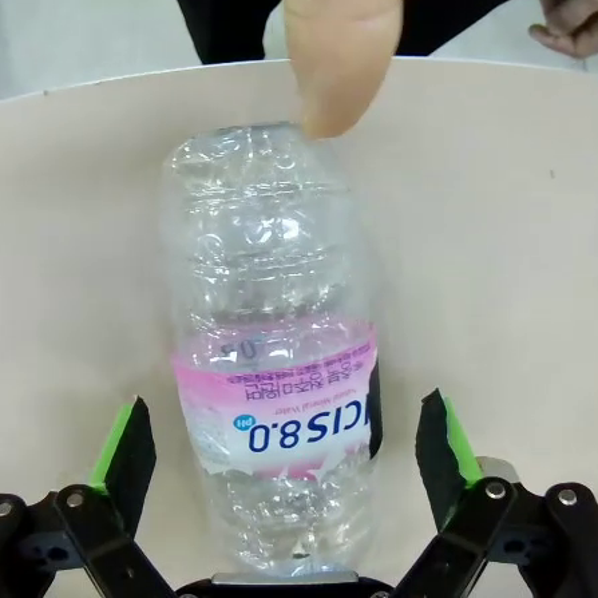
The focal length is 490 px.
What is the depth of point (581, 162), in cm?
16.9
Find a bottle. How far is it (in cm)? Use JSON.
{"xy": [276, 373], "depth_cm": 11.5}
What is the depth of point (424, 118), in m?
0.162
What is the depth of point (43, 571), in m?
0.092
